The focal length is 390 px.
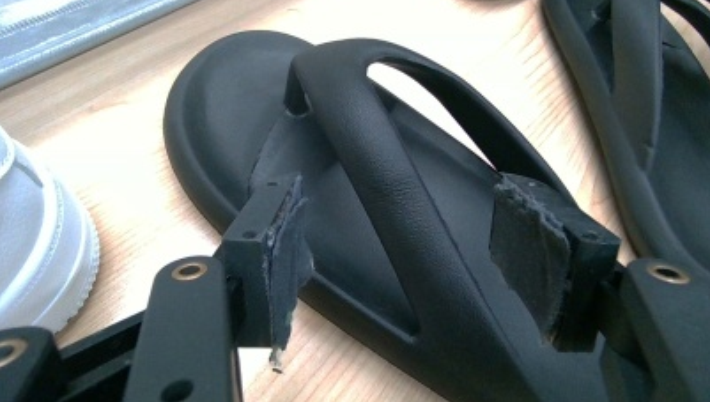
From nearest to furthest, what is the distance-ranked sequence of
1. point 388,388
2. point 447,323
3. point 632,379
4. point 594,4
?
point 632,379 → point 447,323 → point 388,388 → point 594,4

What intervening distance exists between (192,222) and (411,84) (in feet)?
0.505

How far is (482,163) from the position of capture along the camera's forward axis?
18.9 cm

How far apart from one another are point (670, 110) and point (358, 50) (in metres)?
0.243

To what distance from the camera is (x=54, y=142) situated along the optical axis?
0.576ft

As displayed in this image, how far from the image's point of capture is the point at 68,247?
0.431 feet

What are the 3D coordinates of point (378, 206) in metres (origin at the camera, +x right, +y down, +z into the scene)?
(0.008, 0.002, 0.139)

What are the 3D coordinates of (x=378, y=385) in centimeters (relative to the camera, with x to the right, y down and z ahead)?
(0.9, 7.5, 15.8)

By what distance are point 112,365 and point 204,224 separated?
0.377ft

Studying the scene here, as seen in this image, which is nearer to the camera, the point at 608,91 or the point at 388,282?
the point at 388,282

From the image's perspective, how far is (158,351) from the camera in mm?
53

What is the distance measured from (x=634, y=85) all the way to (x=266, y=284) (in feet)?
0.839

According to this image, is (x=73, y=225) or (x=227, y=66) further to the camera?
(x=227, y=66)

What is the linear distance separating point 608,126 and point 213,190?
0.234m

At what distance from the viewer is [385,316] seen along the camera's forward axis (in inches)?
5.68

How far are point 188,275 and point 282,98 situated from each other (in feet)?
0.467

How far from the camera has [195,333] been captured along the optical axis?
0.056 m

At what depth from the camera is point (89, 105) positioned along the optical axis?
188mm

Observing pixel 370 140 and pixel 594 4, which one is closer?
pixel 370 140

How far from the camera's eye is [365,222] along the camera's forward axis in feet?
0.536

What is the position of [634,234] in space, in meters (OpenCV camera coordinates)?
(0.159, 0.019, 0.215)

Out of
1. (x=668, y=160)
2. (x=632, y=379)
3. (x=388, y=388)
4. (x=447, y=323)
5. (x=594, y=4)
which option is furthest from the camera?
(x=594, y=4)

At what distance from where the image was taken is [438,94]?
0.576ft
